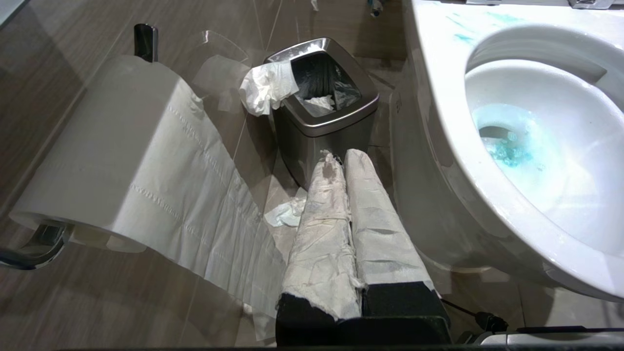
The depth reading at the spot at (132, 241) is 165 mm.
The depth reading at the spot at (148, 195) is 172 mm.
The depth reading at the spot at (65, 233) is 158 mm.
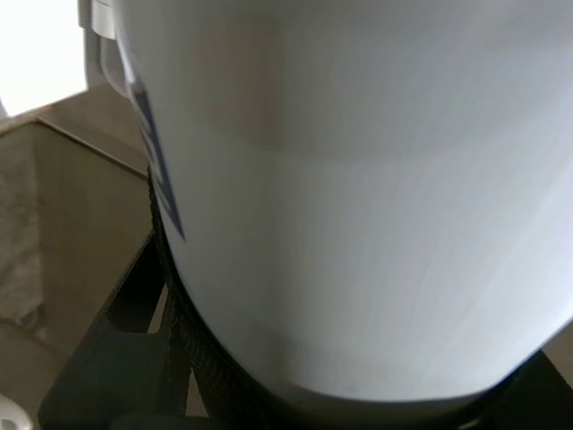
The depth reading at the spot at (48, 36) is 267 mm.
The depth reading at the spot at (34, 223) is 929 mm.
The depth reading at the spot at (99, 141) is 738 mm.
